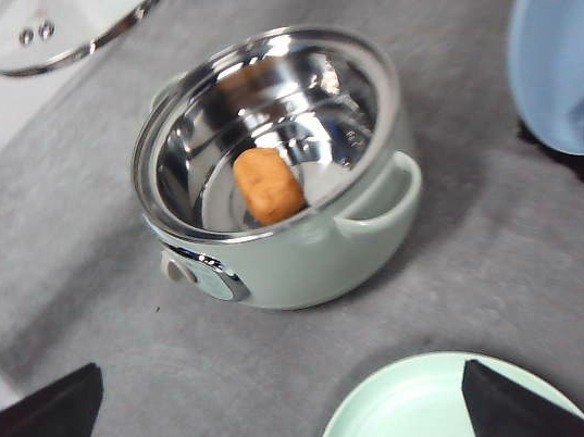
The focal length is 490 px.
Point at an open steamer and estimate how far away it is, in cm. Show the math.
Position in the image: (295, 266)
Edges: (145, 217), (408, 129)
Apparent span = √((408 - 145)² + (217 - 129)²) = 277 px
True span ≈ 22.1 cm
Distance = focal length · true span / apparent span = 490 · 22.1 / 277 = 39.1 cm
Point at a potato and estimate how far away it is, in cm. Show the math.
Position in the image: (270, 185)
Edges: (242, 196), (291, 172)
Apparent span = √((291 - 242)² + (196 - 172)²) = 55 px
True span ≈ 4.8 cm
Distance = focal length · true span / apparent span = 490 · 4.8 / 55 = 42.8 cm
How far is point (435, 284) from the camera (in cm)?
43.0
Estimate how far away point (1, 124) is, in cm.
141.9
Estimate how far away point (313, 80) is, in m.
0.465
